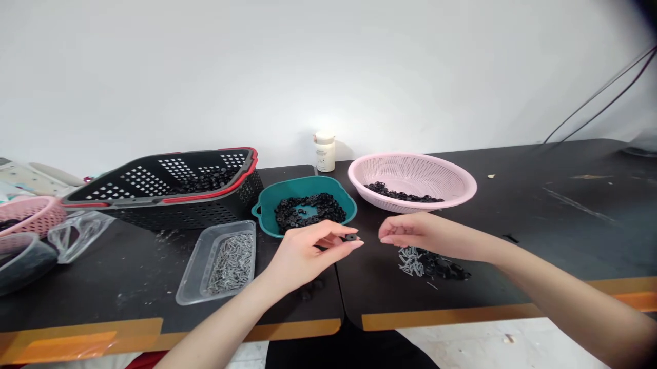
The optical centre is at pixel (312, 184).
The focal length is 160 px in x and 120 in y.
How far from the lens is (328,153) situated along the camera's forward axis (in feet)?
1.792

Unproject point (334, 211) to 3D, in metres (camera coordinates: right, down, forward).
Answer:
(0.056, 0.089, 0.409)

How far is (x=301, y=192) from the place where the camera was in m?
0.482

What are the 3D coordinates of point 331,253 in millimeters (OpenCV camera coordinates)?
(22, 105, 189)

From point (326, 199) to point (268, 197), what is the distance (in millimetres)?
158

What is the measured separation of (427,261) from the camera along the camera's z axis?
310 mm

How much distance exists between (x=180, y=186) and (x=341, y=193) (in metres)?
0.500

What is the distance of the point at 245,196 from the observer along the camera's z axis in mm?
394

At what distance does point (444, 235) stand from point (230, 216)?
407 mm

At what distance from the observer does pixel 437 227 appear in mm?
202

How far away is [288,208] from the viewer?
1.507 feet

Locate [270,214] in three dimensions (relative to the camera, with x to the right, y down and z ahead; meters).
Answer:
(-0.104, 0.099, 0.408)

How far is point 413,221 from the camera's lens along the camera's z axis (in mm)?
221

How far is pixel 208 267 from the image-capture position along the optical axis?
0.324m

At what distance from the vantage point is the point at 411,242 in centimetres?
22.3

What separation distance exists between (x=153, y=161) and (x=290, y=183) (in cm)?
41.3
